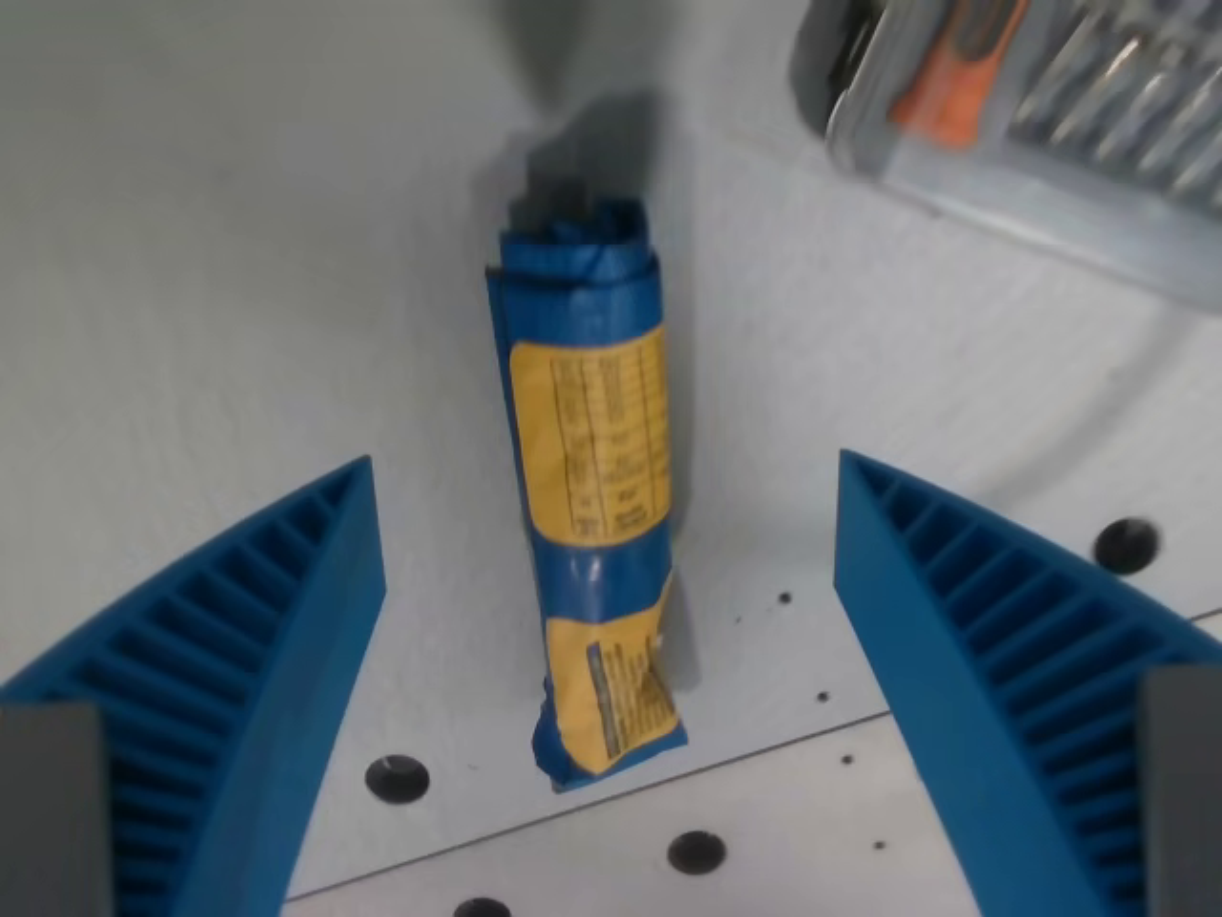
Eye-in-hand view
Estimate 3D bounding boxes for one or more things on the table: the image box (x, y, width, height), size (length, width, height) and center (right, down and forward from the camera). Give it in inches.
- blue rolled wrapper: [489, 201, 196, 588], [5.8, 1.5, 1.3], [-0.2, 0.5, 10.9] in

